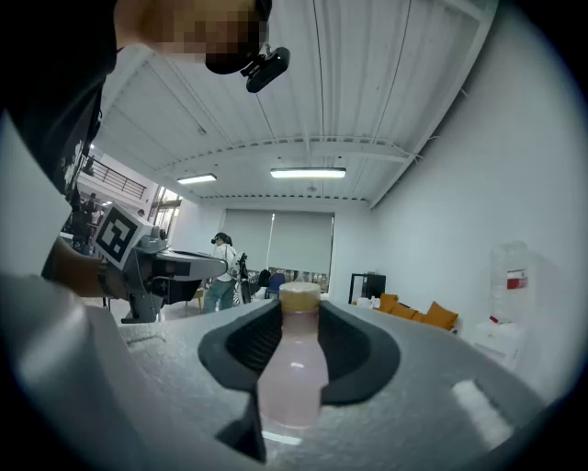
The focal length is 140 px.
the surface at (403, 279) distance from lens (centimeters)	190
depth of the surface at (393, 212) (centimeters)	249
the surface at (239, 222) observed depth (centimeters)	443
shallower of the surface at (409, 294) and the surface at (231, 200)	surface at (409, 294)
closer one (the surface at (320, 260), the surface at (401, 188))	surface at (401, 188)
